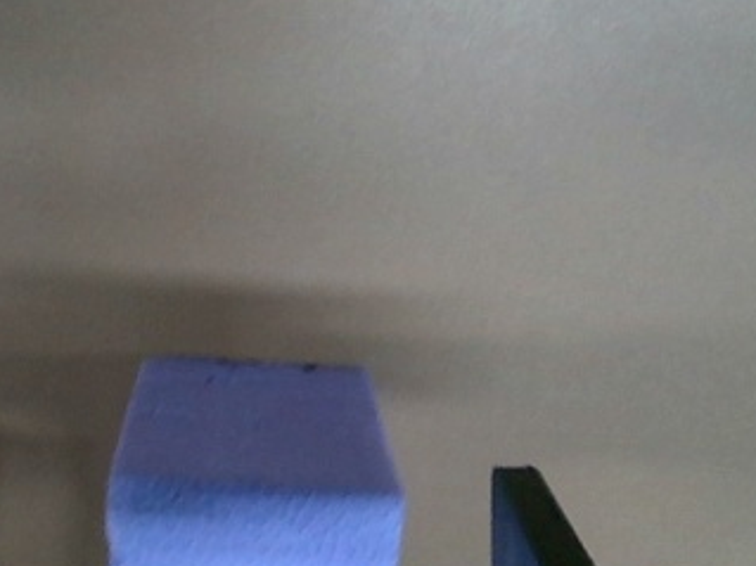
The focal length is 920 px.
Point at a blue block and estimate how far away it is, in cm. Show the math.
Position in the image: (257, 512)
Endpoints: (109, 533), (398, 547)
Size in pixels = sqrt((398 - 109)**2 + (547 - 533)**2) = 289 px
True size ~ 5.5 cm
Depth = focal length * true size / size in pixels = 920 * 5.5 / 289 = 17.5 cm
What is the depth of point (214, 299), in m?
0.23
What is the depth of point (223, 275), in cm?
22.9
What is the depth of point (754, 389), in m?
0.24
